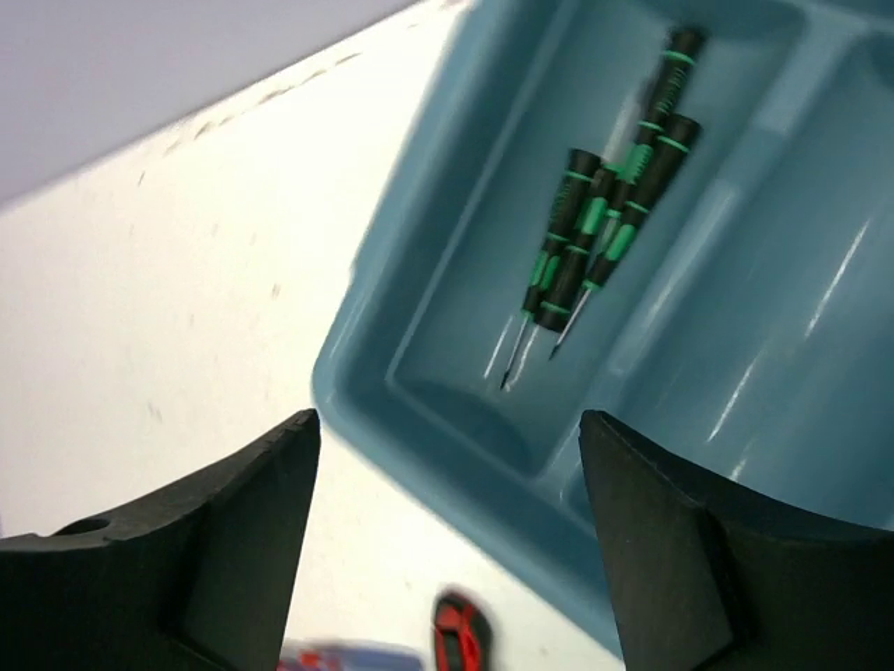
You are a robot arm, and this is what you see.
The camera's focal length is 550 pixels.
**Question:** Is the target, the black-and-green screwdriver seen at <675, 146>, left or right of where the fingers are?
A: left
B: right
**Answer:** B

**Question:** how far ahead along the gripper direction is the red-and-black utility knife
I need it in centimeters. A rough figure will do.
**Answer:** 1cm.

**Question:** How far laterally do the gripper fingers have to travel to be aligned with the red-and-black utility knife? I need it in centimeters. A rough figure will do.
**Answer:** Right 1cm.

